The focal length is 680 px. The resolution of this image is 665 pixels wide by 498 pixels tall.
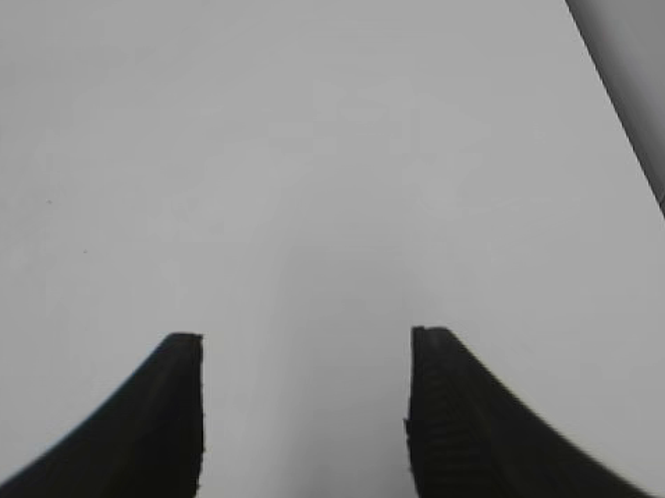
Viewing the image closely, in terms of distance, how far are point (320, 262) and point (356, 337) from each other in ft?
0.180

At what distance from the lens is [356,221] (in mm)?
438

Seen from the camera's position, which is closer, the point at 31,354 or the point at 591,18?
the point at 31,354

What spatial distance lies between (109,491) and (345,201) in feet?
1.250

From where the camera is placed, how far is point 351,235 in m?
0.432

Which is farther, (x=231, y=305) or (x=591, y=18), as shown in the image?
(x=591, y=18)

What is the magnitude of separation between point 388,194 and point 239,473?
8.00 inches

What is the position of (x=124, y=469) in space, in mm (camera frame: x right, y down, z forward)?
(-23, 25, 77)

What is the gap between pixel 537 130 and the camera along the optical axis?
1.626 feet

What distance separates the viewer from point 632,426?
369 millimetres

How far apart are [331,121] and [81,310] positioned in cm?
21.6

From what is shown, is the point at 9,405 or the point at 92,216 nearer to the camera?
the point at 9,405

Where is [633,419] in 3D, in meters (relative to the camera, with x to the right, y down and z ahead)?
(0.160, 0.091, 0.372)

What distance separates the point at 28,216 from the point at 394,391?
0.250 m

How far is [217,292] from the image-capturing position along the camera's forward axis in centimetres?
40.2

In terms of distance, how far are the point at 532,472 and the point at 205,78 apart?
1.548 ft

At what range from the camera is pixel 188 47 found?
1.729 ft

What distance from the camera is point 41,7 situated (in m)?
0.545

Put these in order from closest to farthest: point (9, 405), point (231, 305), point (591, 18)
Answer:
point (9, 405) < point (231, 305) < point (591, 18)

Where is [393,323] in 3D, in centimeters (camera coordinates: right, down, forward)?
(3.5, 4.3, 39.7)

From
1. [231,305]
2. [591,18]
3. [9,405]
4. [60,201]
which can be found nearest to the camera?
[9,405]

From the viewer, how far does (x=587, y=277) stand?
0.423m

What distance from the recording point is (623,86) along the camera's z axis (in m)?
0.537
